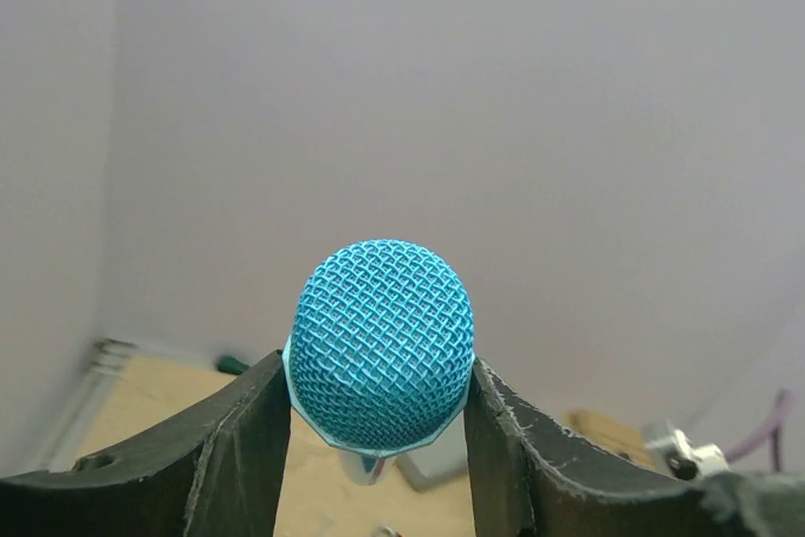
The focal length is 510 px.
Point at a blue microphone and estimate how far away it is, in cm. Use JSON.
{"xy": [376, 355], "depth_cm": 10.7}
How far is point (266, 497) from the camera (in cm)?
11.4
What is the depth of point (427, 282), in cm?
11.4
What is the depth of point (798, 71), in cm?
70.4
